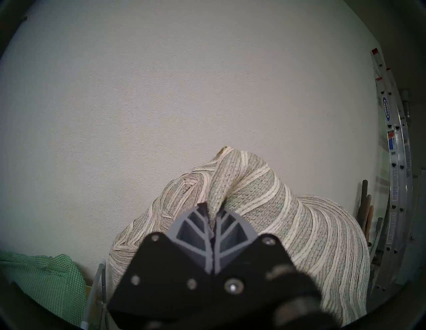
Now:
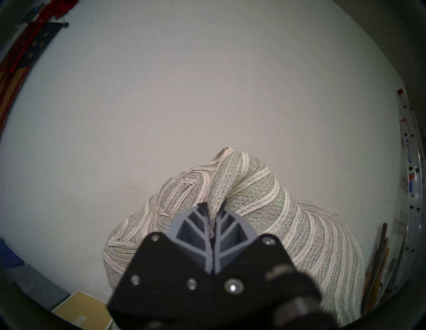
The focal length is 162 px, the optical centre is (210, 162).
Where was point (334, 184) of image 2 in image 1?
[305, 142]
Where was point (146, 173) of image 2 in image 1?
[101, 145]
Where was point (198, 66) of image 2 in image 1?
[148, 26]
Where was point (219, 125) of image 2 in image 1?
[175, 86]
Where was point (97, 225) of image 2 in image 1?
[60, 207]
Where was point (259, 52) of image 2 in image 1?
[216, 8]
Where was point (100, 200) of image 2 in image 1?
[59, 180]
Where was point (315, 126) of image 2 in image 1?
[282, 82]
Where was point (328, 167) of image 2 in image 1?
[298, 124]
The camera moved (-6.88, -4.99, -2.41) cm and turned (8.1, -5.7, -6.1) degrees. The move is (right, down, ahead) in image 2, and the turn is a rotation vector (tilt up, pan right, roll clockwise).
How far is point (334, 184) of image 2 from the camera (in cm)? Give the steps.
Match in image 1: (305, 142)
Lens distortion: too large to triangulate
Estimated depth ≈ 69.2 cm
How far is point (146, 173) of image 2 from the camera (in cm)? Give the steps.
Match in image 1: (101, 145)
Lens distortion: too large to triangulate
Estimated depth ≈ 50.6 cm
